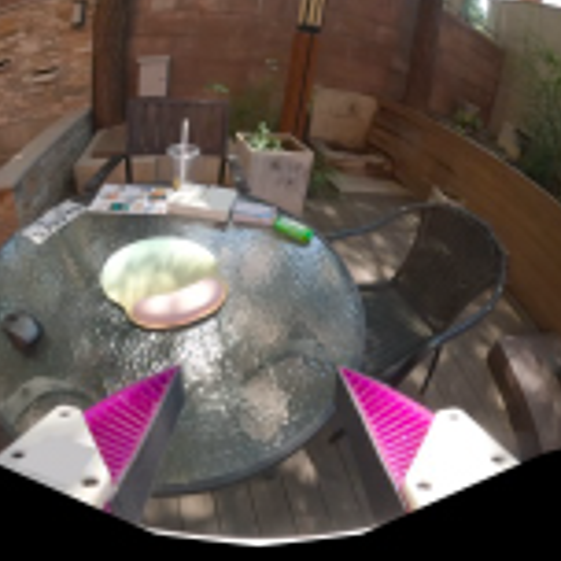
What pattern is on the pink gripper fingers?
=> Parallel ridges or stripes
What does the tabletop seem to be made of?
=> Textured glass
Is it the point at (116, 9) or the brick wall at (179, 46) that's farther from the camera? Tell me briefly.
=> The brick wall sits farther back.
Please tell me whether the point at (529, 212) or the point at (278, 256) is farther from the camera. Tell me briefly.
=> It's the point at (529, 212).
the depth at the point at (429, 208)? Tell me briefly.
=> 110.4cm or so.
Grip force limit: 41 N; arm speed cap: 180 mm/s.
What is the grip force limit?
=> 41 N
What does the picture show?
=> A gripper with two pink-lined fingers faces a round outdoor table holding papers, a clear cup with a straw and a few other items, with chairs and plants around it.
From where this photo was taken, how far away is the point at (271, 167)? Tell me briefly.
=> Looks like 196.2cm.
